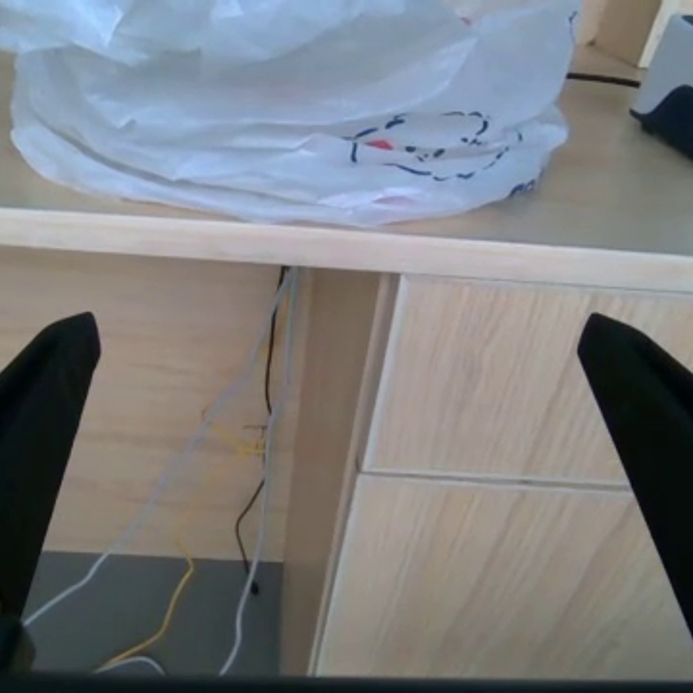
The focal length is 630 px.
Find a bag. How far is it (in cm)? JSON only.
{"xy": [339, 112], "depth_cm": 23.7}
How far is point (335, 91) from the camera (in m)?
0.23
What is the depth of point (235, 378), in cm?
89.0
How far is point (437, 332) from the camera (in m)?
0.30
